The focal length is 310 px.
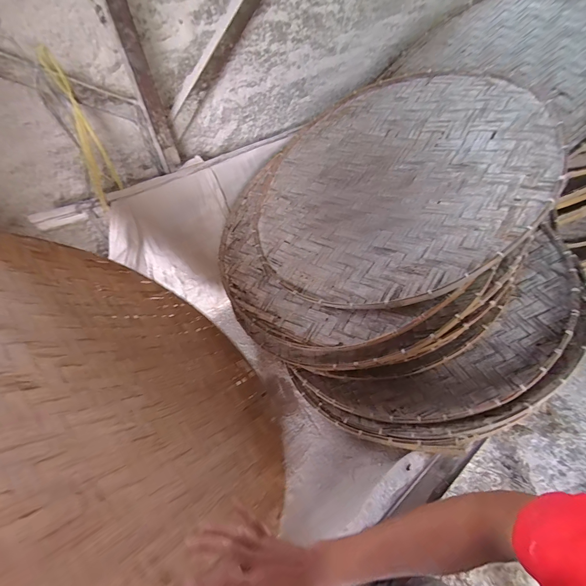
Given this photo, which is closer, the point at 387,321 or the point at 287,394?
the point at 387,321

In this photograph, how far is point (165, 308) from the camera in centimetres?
81.2

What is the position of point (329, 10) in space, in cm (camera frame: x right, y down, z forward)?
(12.6, -97.6, 108.6)

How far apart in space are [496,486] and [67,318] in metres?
1.53

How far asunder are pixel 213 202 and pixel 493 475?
4.820 feet

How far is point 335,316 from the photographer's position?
713mm

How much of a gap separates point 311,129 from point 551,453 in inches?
60.34

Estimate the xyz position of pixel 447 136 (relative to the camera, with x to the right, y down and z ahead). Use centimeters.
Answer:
(36.3, -36.8, 73.8)

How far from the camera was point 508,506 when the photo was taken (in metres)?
0.35

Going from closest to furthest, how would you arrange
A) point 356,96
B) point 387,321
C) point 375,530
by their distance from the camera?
point 375,530, point 387,321, point 356,96

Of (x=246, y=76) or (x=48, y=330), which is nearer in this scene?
(x=48, y=330)

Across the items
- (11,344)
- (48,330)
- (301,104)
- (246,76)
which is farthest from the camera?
(301,104)

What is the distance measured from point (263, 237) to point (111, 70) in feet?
1.95

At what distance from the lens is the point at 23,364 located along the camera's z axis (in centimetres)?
44.8

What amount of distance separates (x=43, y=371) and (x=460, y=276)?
71.3 cm

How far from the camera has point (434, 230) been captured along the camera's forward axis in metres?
0.66

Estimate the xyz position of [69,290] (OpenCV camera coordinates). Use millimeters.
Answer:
(-443, -5, 621)

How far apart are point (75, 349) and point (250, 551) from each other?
1.367 ft

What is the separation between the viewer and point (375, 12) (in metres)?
1.19

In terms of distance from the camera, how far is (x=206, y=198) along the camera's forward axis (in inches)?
40.43

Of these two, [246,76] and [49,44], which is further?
[246,76]

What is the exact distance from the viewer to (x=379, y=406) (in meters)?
0.71

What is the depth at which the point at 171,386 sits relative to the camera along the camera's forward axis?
0.66m
